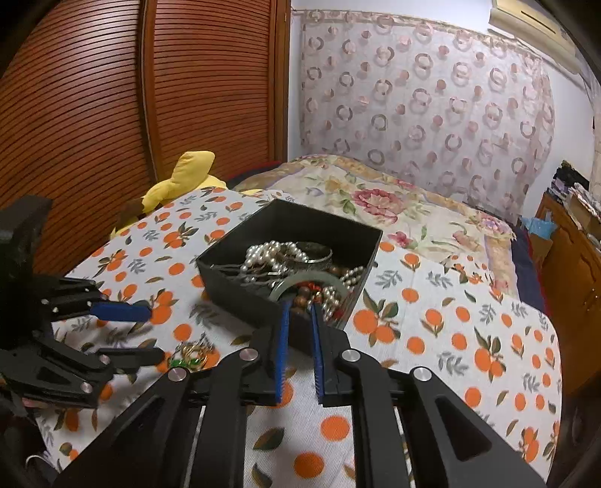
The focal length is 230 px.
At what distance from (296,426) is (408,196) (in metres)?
1.162

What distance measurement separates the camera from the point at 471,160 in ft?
4.478

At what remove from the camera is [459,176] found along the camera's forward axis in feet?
4.915

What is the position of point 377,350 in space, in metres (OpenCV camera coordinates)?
(0.068, 0.084, 0.181)

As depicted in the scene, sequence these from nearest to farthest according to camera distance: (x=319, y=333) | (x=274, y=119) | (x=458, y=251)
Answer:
(x=319, y=333)
(x=458, y=251)
(x=274, y=119)

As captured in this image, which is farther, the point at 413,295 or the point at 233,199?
the point at 233,199

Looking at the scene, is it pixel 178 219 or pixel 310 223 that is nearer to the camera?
pixel 310 223

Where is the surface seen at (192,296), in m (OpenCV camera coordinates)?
(-0.111, 0.045, 0.221)

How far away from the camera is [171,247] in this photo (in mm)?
282

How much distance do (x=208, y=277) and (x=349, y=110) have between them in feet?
6.703

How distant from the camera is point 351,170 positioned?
1.244m

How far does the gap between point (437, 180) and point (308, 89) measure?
55.52 inches

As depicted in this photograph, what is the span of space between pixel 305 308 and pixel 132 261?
0.244m

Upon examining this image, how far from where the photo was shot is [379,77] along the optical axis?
140.1 cm

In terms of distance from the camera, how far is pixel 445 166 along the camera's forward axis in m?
1.533

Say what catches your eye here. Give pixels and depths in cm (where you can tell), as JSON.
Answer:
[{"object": "floral quilt", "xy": [375, 198], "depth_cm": 103.5}, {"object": "yellow plush toy", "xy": [180, 176], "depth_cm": 51.8}, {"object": "trinket", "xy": [191, 355], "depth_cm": 17.1}, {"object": "pale green bangle", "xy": [299, 279]}]

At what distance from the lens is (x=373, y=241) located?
8.86 inches

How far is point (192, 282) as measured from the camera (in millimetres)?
237
